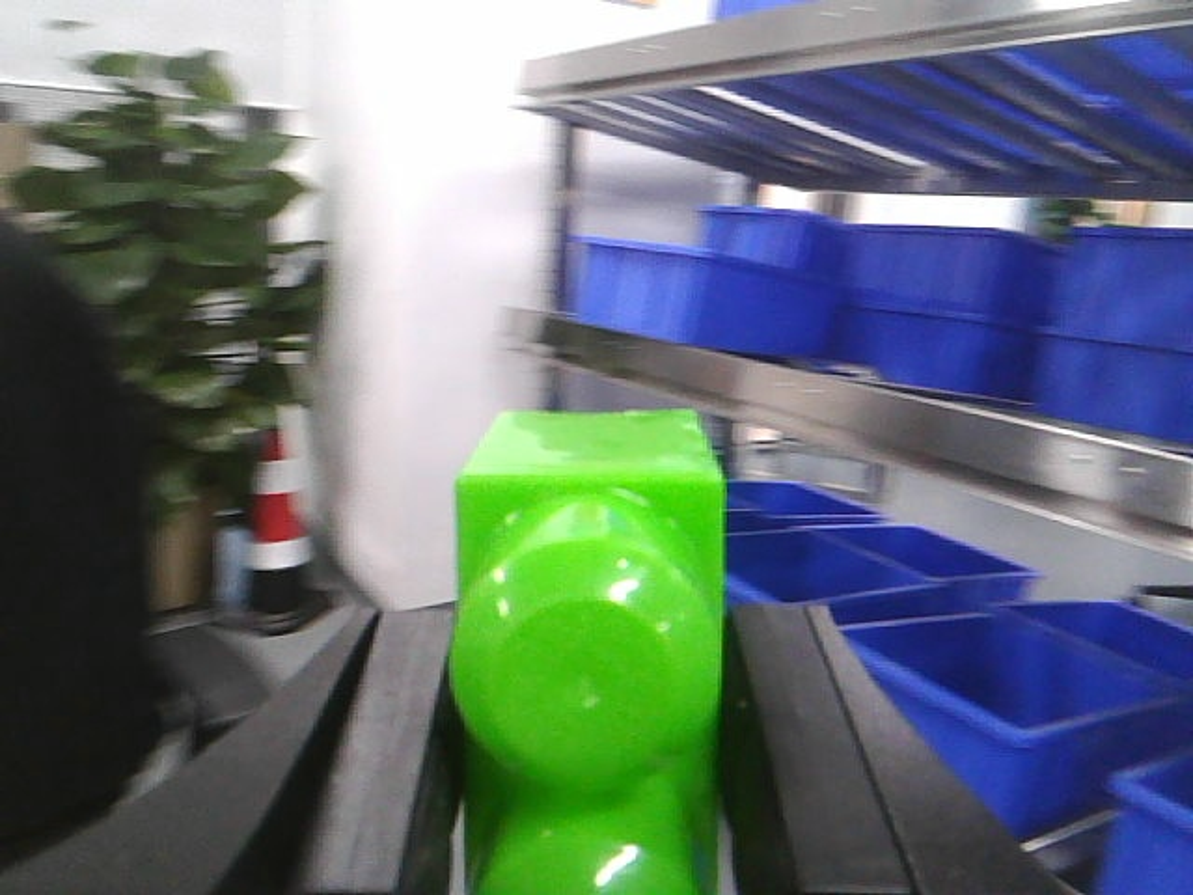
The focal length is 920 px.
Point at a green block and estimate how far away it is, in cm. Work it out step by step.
Pixel: (588, 597)
Opposite edges: (450, 650), (722, 654)
Apparent size = sqrt((722 - 450)^2 + (654 - 650)^2) = 272 px
Actual size: about 2.7 cm
Distance from the camera = focal length * actual size / apparent size = 920 * 2.7 / 272 = 9.1 cm
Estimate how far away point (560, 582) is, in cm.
8.6
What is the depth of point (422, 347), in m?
2.066
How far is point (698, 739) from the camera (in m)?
0.090
